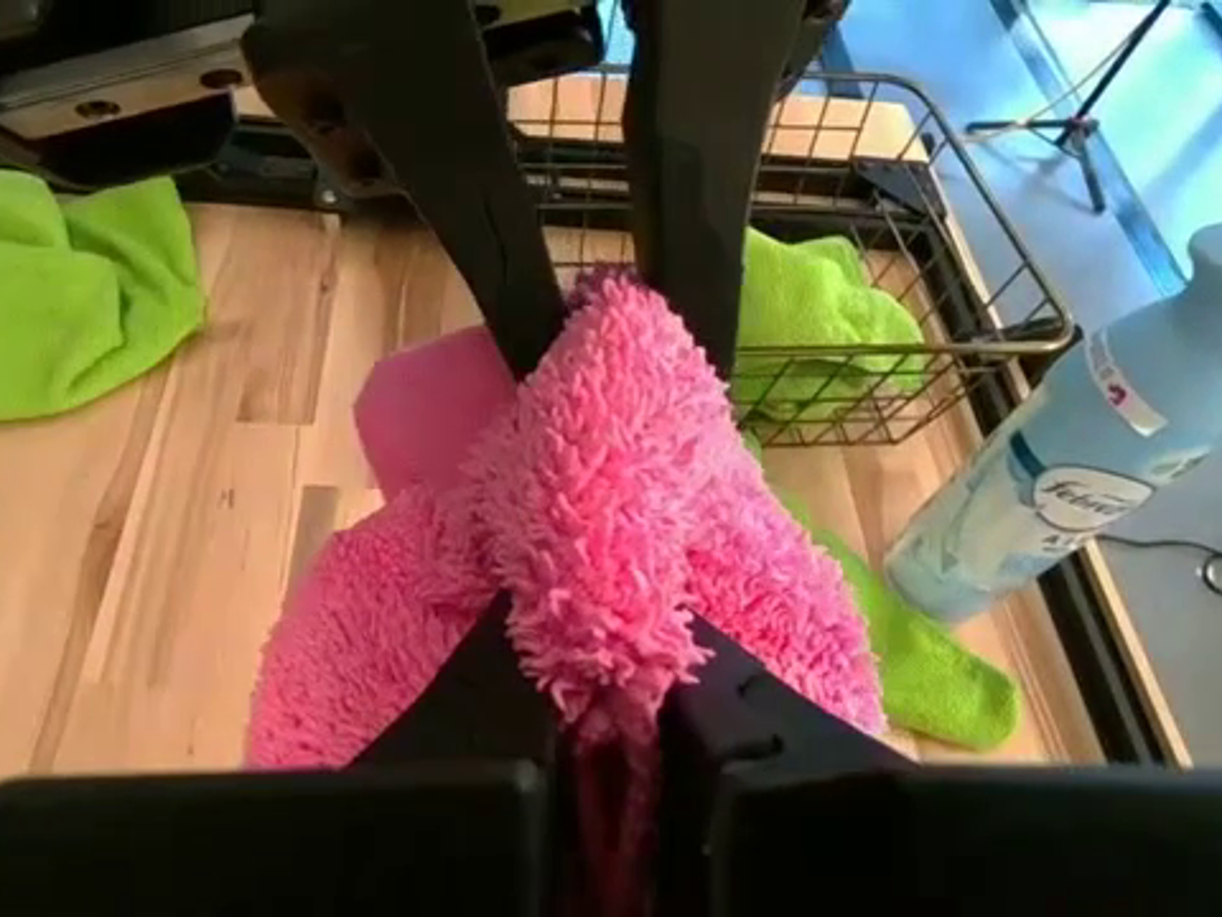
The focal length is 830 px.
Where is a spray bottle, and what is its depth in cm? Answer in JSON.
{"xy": [1088, 419], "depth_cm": 30.8}
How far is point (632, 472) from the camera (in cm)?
9.1
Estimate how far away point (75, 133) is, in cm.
14.5
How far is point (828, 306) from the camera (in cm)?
43.8
